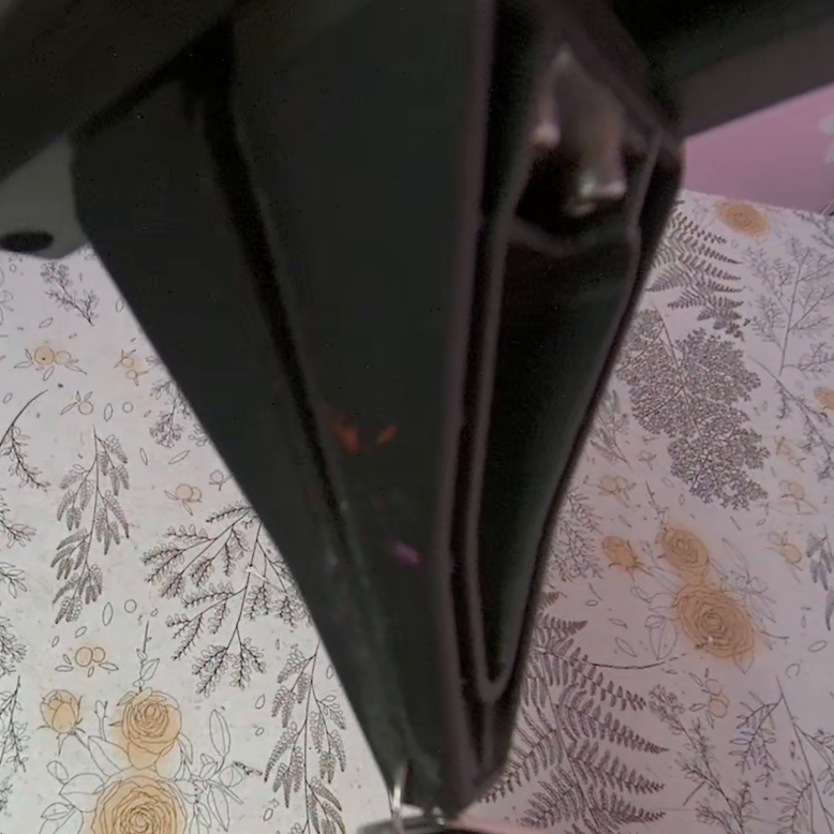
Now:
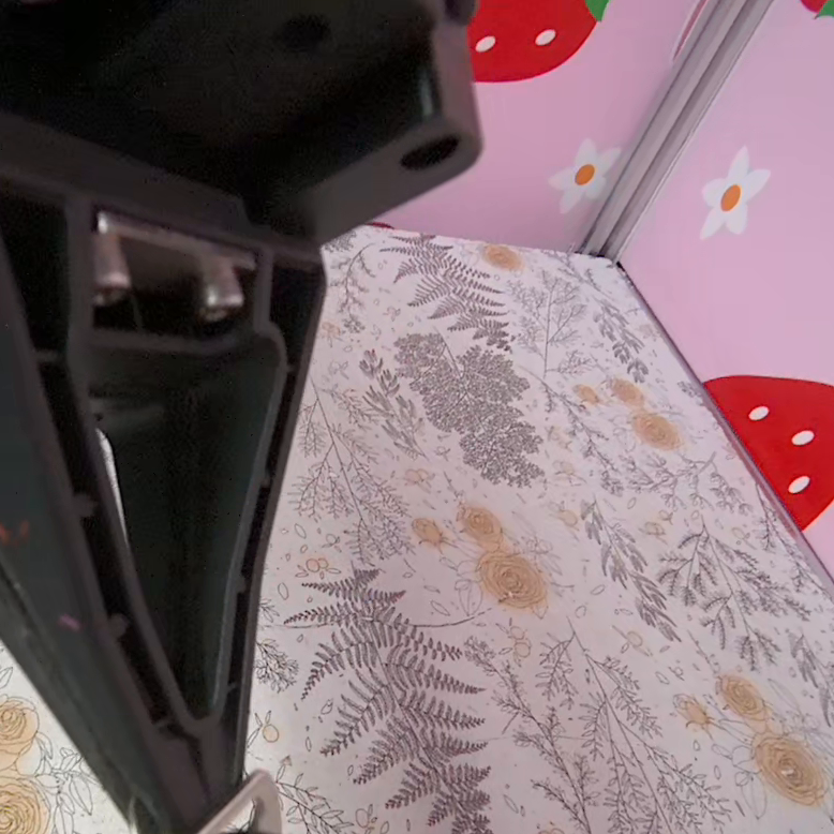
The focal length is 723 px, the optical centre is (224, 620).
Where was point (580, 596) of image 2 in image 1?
[794, 651]
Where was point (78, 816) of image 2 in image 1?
[214, 830]
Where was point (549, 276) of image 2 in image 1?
[800, 244]
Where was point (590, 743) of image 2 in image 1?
[786, 830]
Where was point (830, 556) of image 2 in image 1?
out of view
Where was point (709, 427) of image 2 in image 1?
out of view
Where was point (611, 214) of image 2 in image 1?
out of view
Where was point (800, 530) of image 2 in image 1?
out of view
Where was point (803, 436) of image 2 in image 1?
out of view
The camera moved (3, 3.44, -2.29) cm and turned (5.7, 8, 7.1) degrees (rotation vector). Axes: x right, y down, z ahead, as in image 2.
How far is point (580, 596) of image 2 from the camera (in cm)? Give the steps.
In image 1: (794, 651)
Lens distortion: small
With the camera's turn undone = (794, 651) rotated by (-5.7, -8, -7.1) degrees = (652, 658)
Disparity in x = 652 - 580 = 72 px
Pixels from centre = 652 - 224 = 428 px
Depth = (focal length * move right - pixels from centre * move ahead) / disparity = (723 * 3 - 428 * (-2.29)) / 72 = (2169 - (-980.12)) / 72 = 3149.12 / 72 = 43.7 cm
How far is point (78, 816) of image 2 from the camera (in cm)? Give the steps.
In image 1: (214, 830)
Lens distortion: small, but non-square pixels can throw off triangulation
Depth by eye ≈ 31.1 cm
